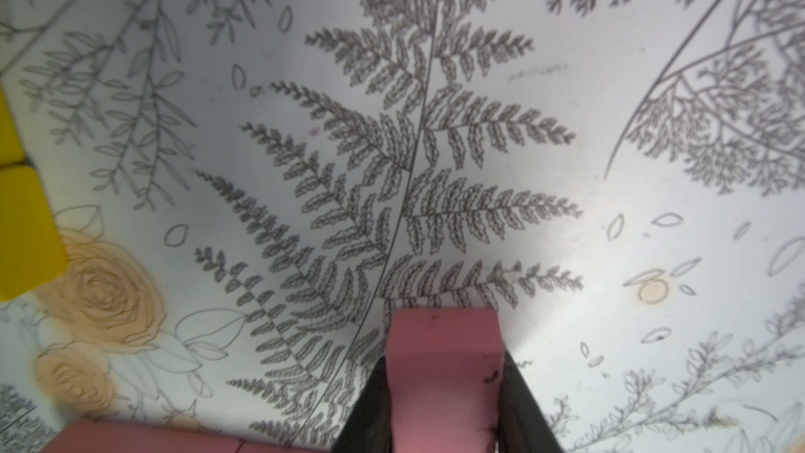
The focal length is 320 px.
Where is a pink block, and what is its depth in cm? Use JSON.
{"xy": [444, 346], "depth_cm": 7.6}
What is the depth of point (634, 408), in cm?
10.0
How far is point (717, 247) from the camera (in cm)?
8.1
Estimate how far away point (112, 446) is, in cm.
10.6
